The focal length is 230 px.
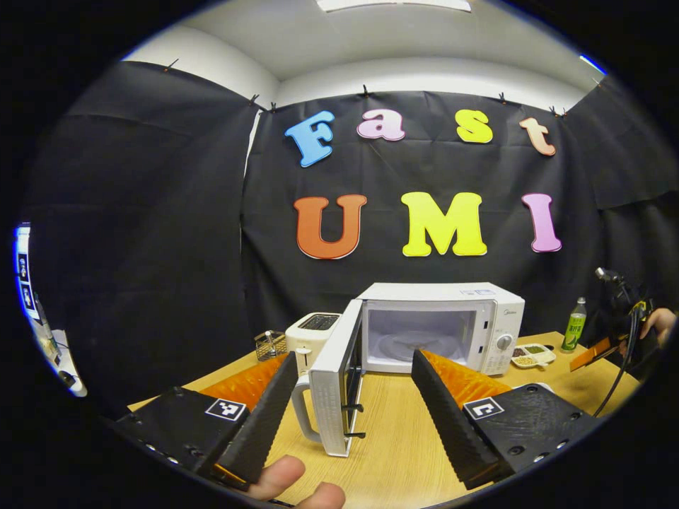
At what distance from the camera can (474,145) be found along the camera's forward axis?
766 mm

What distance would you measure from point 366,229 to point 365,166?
315mm

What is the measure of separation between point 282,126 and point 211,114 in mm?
393

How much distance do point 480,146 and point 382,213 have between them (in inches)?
23.07

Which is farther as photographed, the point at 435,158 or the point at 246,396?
the point at 435,158

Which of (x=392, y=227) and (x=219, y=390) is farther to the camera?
(x=392, y=227)

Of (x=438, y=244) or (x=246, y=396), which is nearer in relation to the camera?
(x=246, y=396)

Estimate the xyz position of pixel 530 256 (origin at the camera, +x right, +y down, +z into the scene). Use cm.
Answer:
(75.5, 0.8, 66.4)

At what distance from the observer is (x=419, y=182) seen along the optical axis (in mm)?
841

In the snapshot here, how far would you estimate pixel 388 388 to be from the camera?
0.438 m

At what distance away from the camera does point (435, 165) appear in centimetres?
82.2

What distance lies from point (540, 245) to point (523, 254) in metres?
0.098

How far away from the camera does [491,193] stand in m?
0.745

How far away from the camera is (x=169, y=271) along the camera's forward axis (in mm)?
680

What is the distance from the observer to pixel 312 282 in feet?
3.018

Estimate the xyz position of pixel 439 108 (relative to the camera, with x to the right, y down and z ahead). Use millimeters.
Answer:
(461, -815, 802)

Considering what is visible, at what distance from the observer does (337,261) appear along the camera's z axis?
2.959 ft

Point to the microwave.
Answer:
(441, 326)
